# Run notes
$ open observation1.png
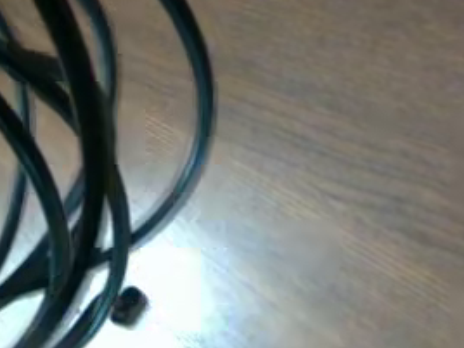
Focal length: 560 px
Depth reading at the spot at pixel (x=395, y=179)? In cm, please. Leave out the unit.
25.4
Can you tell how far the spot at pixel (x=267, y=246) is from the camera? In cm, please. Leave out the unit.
29.0
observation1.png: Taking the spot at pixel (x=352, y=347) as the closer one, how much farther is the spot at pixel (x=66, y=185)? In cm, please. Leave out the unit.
12.2
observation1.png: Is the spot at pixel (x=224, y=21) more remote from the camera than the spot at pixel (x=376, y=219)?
Yes
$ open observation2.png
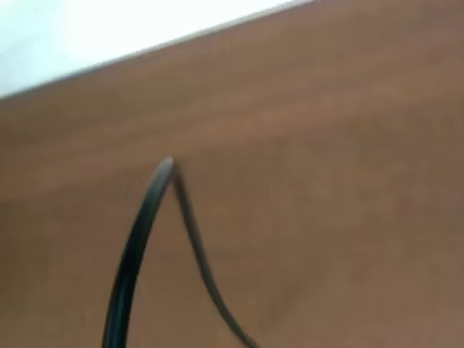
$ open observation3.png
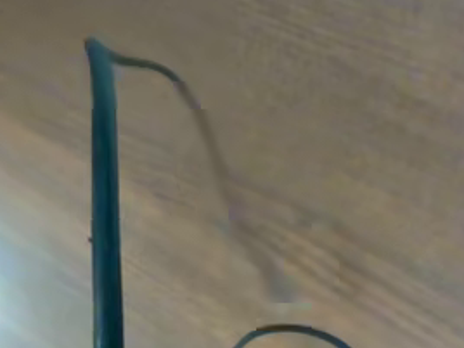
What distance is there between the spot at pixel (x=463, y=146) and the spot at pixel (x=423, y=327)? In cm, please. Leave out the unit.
13.9
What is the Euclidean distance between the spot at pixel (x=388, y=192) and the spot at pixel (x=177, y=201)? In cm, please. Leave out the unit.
16.6
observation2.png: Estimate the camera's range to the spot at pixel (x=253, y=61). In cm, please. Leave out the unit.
62.8
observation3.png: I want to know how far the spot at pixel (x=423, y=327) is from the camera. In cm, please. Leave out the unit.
44.0
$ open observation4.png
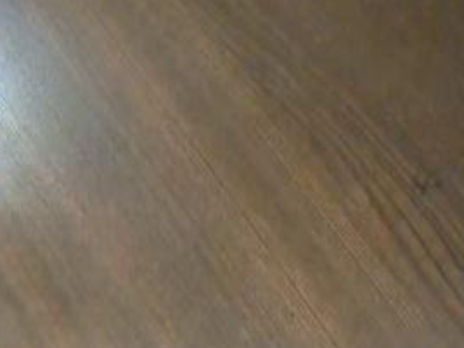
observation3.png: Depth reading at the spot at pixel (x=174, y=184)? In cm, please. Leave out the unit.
48.8
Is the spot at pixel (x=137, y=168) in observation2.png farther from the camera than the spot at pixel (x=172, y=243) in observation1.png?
Yes
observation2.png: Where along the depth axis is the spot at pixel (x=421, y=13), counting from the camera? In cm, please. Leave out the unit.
59.5
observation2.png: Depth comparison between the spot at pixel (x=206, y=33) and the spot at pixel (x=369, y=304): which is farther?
spot at pixel (x=206, y=33)
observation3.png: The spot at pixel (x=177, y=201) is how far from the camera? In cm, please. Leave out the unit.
48.4
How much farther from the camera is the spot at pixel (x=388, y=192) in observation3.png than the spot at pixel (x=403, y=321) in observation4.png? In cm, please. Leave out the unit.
8.2
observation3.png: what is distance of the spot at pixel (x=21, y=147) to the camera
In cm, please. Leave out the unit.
51.6
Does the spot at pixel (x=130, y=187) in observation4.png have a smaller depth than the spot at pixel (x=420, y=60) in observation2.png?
Yes
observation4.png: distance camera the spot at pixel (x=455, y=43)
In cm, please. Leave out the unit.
39.5
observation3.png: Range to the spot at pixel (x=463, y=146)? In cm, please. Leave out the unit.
46.7
